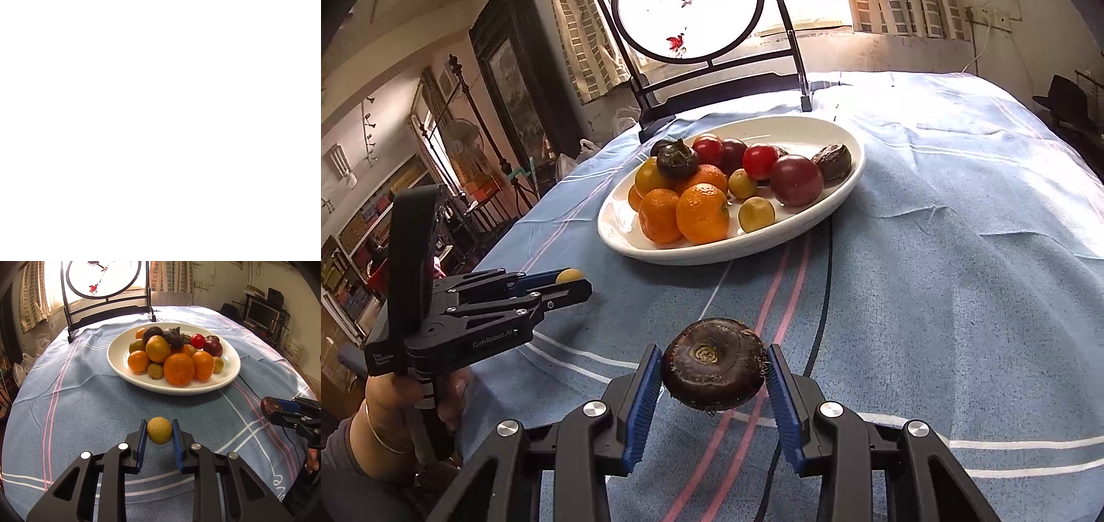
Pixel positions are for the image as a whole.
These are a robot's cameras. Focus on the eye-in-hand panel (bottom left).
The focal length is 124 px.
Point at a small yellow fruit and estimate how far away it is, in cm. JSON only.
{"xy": [159, 431], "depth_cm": 10.5}
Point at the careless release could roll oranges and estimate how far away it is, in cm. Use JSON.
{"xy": [179, 368], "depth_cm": 15.7}
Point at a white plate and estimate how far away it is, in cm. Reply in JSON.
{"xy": [124, 365], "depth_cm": 20.7}
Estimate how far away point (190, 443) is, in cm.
8.6
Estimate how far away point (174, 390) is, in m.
0.14
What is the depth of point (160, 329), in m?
0.18
